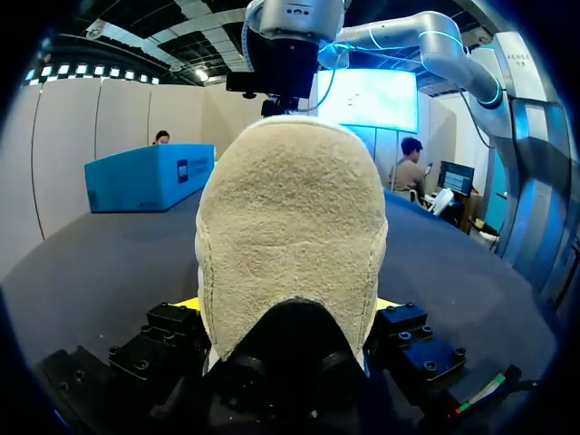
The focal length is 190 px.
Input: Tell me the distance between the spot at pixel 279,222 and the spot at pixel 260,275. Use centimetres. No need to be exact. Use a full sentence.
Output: The direct distance between the spot at pixel 279,222 and the spot at pixel 260,275 works out to 2 centimetres.
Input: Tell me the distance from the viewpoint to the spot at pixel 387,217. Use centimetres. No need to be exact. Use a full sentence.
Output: From the lens, the spot at pixel 387,217 is about 35 centimetres away.
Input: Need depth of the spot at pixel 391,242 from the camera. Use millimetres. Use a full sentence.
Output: Relative to the camera, the spot at pixel 391,242 sits at a depth of 250 millimetres.
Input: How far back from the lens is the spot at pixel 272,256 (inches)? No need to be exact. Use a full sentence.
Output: The spot at pixel 272,256 is at a depth of 3 inches.
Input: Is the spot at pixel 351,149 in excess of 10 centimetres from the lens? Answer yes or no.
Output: no
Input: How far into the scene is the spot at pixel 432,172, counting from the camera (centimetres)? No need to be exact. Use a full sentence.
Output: The range from the camera to the spot at pixel 432,172 is 197 centimetres.
